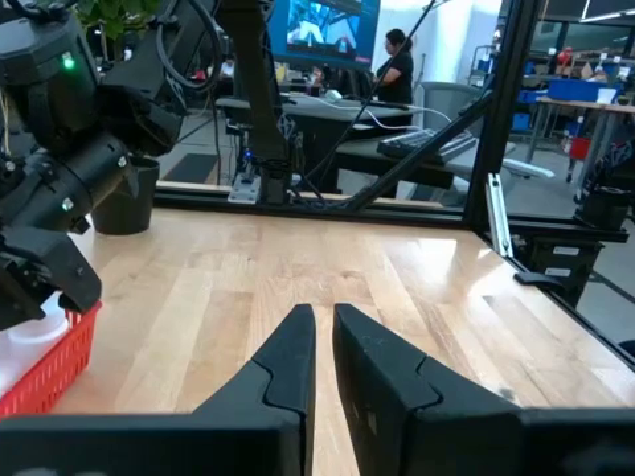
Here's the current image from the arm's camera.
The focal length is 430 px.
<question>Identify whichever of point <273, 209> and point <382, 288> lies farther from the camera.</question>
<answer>point <273, 209></answer>
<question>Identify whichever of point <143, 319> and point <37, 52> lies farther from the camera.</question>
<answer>point <143, 319></answer>
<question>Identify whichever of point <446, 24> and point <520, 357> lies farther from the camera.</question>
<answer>point <446, 24></answer>
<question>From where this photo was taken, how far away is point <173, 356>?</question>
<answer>approx. 36.7 cm</answer>
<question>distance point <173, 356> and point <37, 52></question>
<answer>approx. 25.3 cm</answer>
